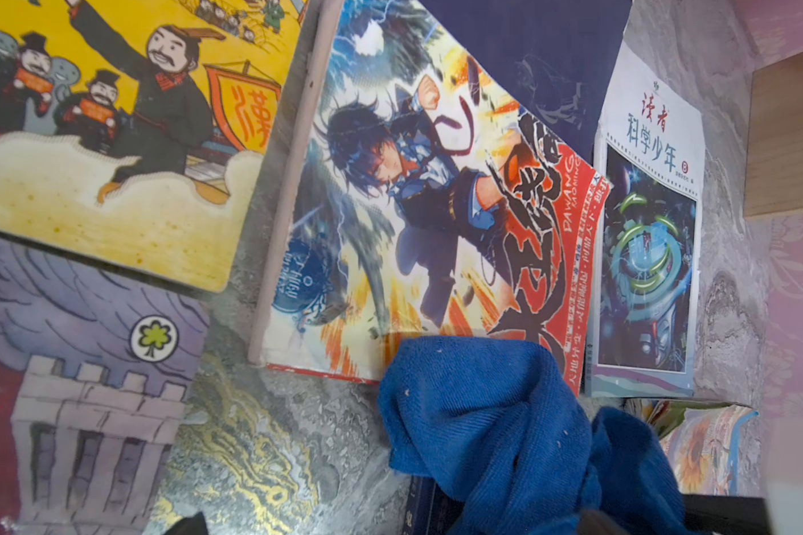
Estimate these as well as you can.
<question>Which is closer to the tips of the gripper's fingers, the cloth seen at 490,427 or the cover seen at 649,149?</question>
<answer>the cloth</answer>
<question>To get to the cloth seen at 490,427, what vertical direction in the photo does the book seen at 440,201 need to move in?</question>
<answer>down</answer>
<question>Consider the cover seen at 649,149. Is the book seen at 440,201 to its right or its left in the image?</question>
<answer>left</answer>
<question>The book seen at 440,201 is where the cover seen at 649,149 needs to go. Does it have to move closer to the camera or farther from the camera?</question>
<answer>closer</answer>
